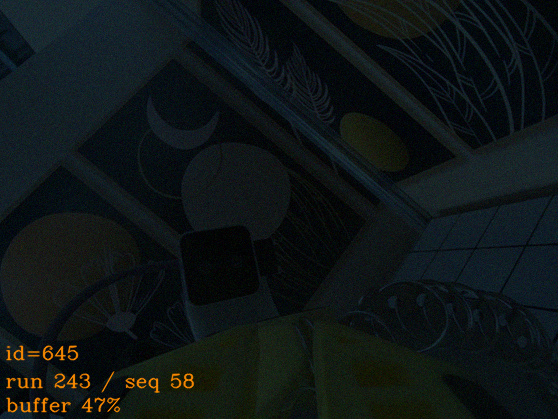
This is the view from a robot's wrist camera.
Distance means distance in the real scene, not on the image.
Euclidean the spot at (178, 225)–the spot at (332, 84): 443mm
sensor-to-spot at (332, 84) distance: 696mm
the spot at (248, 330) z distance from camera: 83mm
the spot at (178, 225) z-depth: 762mm
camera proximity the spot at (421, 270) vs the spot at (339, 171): the spot at (421, 270)
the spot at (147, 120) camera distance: 779mm
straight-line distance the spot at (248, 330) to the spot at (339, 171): 801mm
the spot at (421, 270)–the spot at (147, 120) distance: 678mm
